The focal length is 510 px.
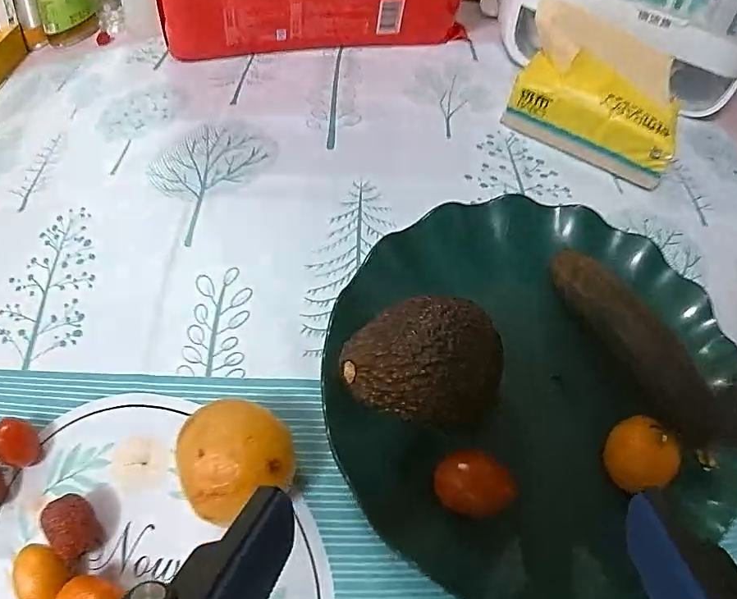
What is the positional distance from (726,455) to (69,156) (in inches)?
20.08

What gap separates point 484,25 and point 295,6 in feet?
0.72

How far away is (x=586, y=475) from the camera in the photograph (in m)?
0.22

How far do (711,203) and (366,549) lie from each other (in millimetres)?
381

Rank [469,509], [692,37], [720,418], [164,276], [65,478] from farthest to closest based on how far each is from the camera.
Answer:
[692,37] → [164,276] → [65,478] → [469,509] → [720,418]

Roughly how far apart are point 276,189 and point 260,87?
134 millimetres

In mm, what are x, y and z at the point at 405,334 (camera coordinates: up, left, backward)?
(-14, -15, -206)

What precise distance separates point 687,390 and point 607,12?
329mm

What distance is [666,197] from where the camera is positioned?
0.35 m

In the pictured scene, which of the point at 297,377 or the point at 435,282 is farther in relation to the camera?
the point at 435,282

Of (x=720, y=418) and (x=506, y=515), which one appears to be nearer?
(x=720, y=418)

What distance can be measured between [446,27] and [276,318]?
1.135 ft

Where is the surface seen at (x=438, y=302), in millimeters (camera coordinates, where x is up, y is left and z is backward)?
(-1, -30, -213)

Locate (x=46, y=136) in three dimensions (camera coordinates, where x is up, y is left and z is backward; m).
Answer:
(0.155, 0.298, -0.376)

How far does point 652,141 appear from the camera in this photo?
0.32 meters

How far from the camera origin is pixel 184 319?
27.4cm

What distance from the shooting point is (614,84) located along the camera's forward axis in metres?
0.33

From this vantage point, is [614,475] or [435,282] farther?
[435,282]

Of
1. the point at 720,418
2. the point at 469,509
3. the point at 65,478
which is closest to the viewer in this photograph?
the point at 720,418

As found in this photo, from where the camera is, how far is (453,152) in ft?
1.18

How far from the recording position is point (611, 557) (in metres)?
0.19

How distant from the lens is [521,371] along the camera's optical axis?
25.3 cm

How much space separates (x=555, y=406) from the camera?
9.49 inches
